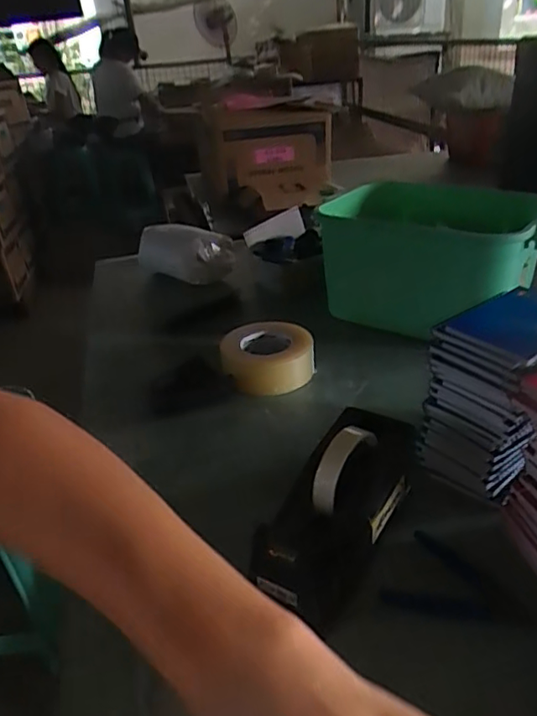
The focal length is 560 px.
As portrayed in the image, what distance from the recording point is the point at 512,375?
50.2 cm

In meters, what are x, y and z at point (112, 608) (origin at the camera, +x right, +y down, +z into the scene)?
(-0.063, 0.101, 0.226)

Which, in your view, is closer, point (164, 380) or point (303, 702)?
point (303, 702)

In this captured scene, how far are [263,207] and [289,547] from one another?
5.965 feet

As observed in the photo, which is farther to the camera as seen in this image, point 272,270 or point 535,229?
point 272,270

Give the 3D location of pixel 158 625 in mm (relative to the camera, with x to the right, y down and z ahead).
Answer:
(-41, 99, 207)

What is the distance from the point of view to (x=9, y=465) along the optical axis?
0.848 feet

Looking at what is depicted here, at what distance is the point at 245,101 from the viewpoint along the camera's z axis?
8.811 feet

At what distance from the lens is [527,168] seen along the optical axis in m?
1.42

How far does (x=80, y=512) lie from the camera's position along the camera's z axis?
241 millimetres

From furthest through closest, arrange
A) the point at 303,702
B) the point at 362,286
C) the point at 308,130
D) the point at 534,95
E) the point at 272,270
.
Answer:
the point at 308,130 > the point at 534,95 > the point at 272,270 > the point at 362,286 > the point at 303,702

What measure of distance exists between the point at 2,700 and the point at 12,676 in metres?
0.05

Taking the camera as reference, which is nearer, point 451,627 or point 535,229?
point 451,627

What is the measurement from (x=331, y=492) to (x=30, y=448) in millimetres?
280

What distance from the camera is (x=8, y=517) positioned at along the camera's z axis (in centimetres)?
25.1

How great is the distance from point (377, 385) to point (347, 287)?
0.25m

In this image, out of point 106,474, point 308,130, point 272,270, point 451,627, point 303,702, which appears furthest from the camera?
point 308,130

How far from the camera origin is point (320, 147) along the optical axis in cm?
238.5

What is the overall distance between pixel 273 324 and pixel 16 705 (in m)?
1.04

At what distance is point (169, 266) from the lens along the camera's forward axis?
117.9 centimetres

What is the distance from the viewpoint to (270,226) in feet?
3.91

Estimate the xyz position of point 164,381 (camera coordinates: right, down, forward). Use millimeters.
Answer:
(-149, 34, 800)

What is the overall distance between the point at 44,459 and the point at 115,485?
39 mm
